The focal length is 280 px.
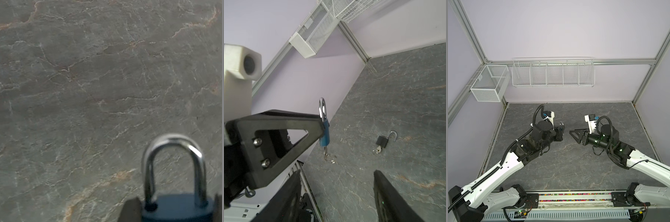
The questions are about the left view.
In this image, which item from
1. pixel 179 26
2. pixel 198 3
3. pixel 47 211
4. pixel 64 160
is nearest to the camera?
pixel 47 211

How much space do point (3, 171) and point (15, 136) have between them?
3.9 centimetres

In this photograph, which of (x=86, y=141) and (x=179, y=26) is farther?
(x=179, y=26)

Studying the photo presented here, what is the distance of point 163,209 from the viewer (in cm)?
9.2

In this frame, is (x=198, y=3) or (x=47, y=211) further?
(x=198, y=3)

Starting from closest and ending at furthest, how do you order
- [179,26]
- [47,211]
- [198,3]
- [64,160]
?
[47,211]
[64,160]
[179,26]
[198,3]

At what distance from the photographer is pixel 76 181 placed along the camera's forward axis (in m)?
0.386

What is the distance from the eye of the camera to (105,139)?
41.7 cm

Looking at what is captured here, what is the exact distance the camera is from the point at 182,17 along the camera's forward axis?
558mm

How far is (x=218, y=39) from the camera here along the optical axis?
56.9 centimetres

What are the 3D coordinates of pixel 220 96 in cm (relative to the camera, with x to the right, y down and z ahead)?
(21.3, -2.4, 50.9)

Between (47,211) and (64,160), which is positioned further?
(64,160)

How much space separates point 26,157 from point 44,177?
32 millimetres

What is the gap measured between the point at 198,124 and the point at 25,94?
27.3 cm

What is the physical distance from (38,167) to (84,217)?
0.079 m

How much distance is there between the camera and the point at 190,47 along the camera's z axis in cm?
53.3

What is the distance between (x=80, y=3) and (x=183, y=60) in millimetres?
213

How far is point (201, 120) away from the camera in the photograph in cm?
47.7

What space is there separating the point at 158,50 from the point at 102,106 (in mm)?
155

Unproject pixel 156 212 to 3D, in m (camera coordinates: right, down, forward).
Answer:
(0.015, 0.029, 0.091)

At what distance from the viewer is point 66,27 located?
0.463 m

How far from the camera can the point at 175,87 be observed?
0.486 meters

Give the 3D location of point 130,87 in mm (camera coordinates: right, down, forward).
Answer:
(35, -36, 457)
